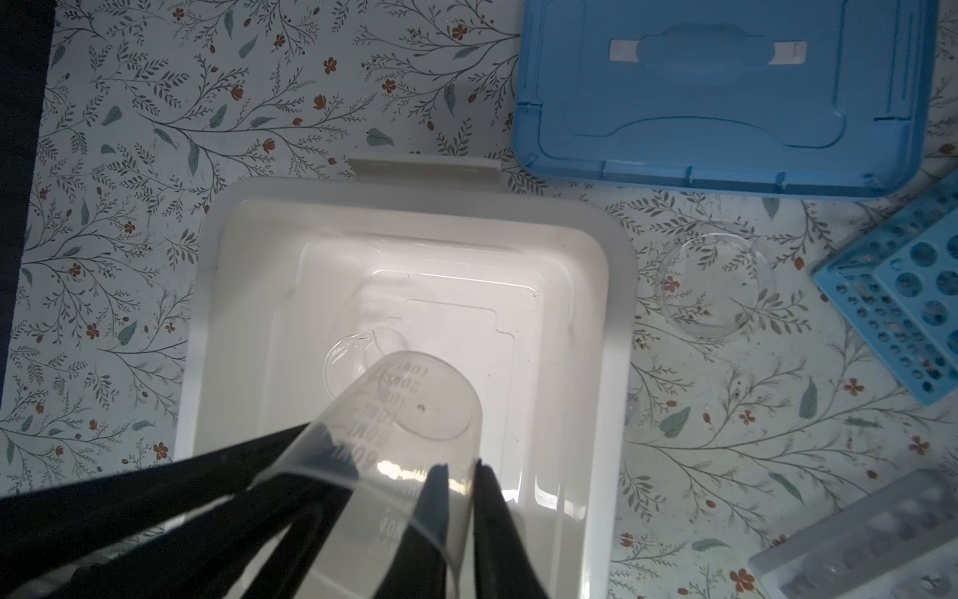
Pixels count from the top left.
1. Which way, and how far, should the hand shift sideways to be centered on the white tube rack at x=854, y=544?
Right: 32 cm
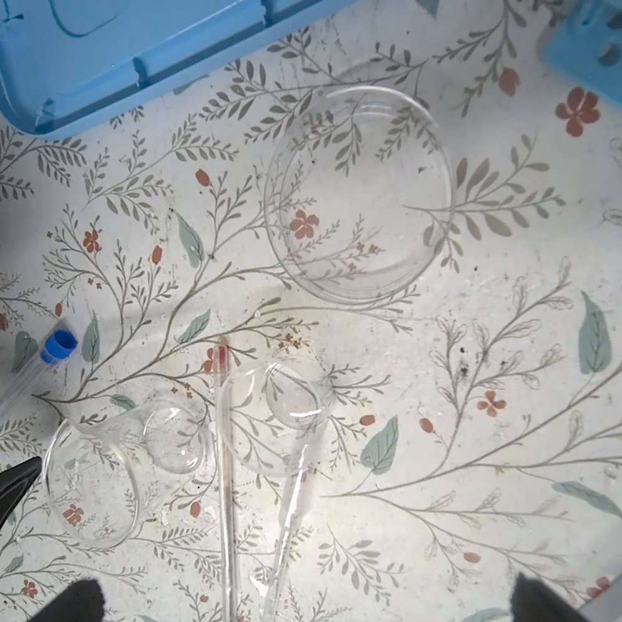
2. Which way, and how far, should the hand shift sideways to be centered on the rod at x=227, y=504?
Left: 5 cm
